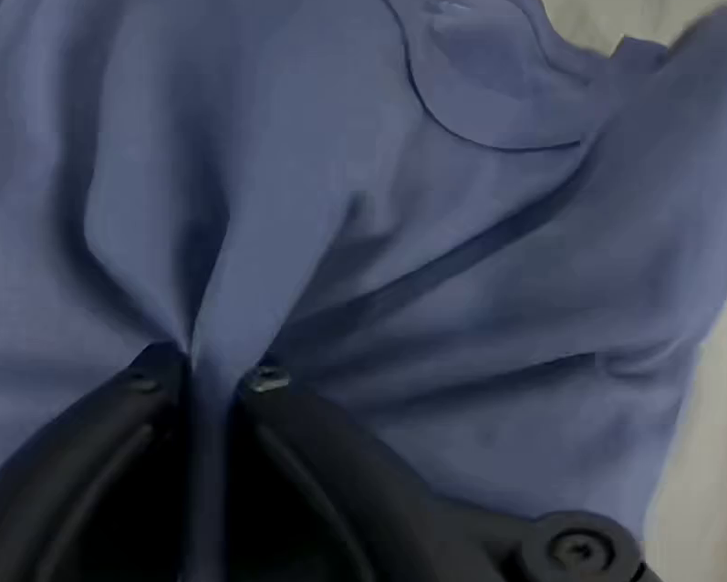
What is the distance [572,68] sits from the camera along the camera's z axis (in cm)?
17.4

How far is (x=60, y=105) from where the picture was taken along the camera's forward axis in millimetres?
110

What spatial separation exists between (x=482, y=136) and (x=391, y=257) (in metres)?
0.050

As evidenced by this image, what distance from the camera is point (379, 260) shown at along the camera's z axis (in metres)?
0.139

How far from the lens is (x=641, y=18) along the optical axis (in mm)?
202

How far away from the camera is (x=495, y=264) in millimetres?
156

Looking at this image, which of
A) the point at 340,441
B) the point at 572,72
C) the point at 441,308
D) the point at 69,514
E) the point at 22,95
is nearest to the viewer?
the point at 69,514

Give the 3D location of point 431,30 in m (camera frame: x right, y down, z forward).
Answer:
(0.026, -0.081, 0.154)

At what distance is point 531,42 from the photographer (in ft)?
0.550

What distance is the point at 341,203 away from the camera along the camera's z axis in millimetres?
129

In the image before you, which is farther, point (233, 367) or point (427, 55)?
point (427, 55)

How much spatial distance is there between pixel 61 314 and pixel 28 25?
0.272 feet

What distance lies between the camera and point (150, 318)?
115mm

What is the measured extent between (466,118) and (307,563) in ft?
0.418

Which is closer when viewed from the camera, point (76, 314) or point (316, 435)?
point (316, 435)

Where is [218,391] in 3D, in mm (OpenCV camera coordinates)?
(-28, 21, 104)

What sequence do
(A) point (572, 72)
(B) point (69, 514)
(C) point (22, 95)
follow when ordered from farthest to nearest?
(A) point (572, 72)
(C) point (22, 95)
(B) point (69, 514)

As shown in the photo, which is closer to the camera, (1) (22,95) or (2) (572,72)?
(1) (22,95)

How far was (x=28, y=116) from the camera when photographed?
107mm

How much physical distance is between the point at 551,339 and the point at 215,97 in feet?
0.385

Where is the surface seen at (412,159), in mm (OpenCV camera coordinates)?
(15, -36, 145)

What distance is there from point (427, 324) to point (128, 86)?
10.3cm
